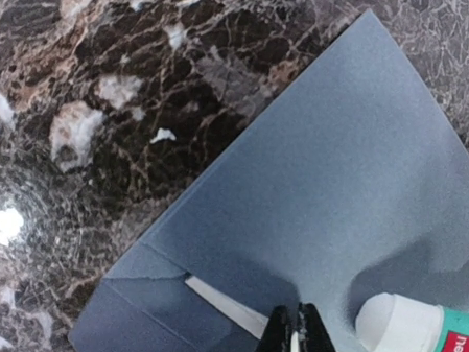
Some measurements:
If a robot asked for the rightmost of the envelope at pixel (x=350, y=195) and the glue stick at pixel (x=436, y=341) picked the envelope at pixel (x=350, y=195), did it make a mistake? yes
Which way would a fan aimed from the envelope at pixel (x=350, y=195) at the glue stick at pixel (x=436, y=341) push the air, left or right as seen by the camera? right
